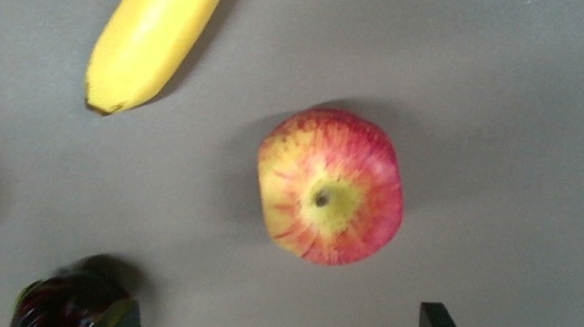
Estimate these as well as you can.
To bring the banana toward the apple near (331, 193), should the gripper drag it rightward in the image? yes
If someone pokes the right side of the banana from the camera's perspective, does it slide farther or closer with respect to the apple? farther
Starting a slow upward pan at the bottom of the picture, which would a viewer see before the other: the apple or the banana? the apple
